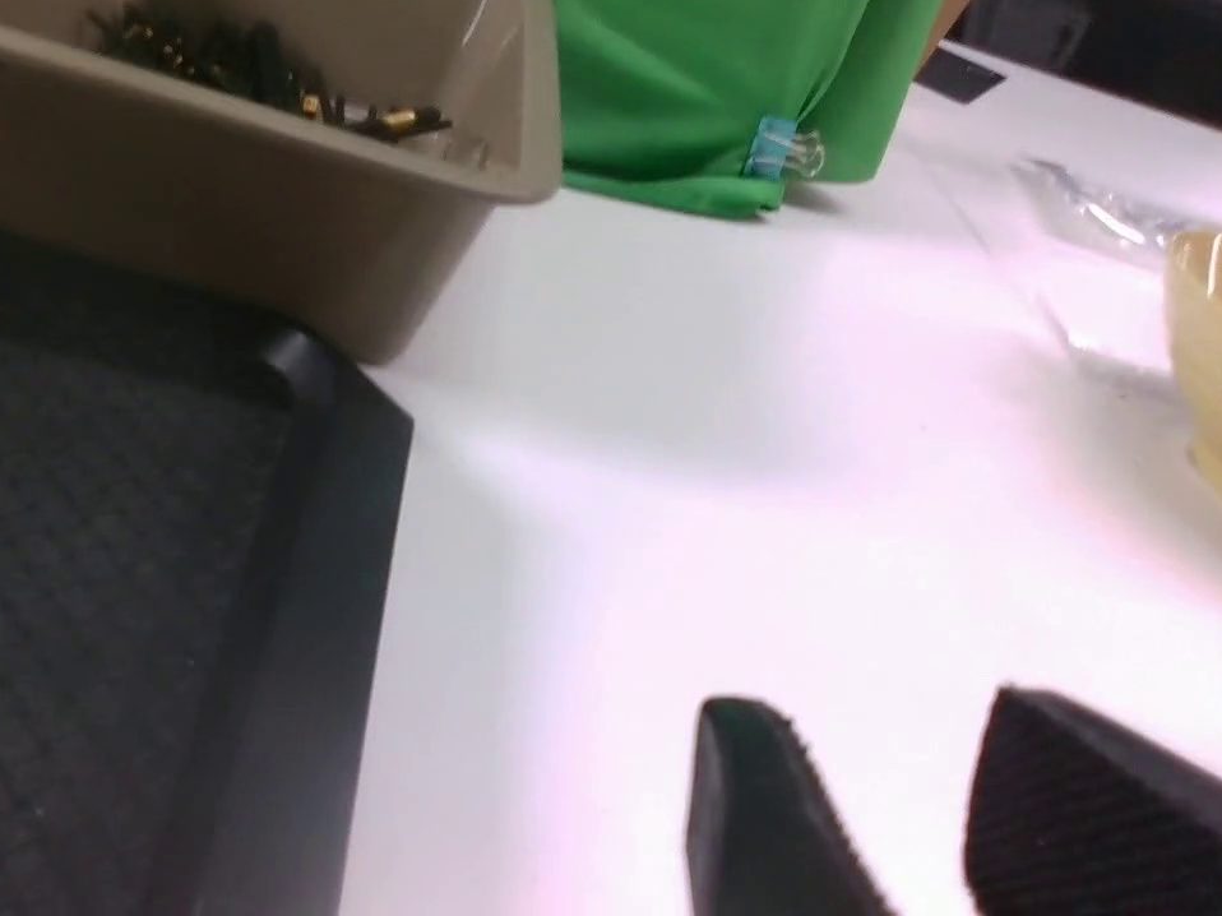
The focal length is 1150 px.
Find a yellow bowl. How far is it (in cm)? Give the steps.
Position in the image: (1212, 257)
Edge pixels: (1210, 232), (1210, 482)
Apparent size = 482 - 232 = 250 px
Actual size ~ 12.6 cm
Distance from the camera = focal length * actual size / apparent size = 1150 * 12.6 / 250 = 58.0 cm
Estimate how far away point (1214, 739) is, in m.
0.40
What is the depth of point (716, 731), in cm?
10.2
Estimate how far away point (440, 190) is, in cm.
36.2
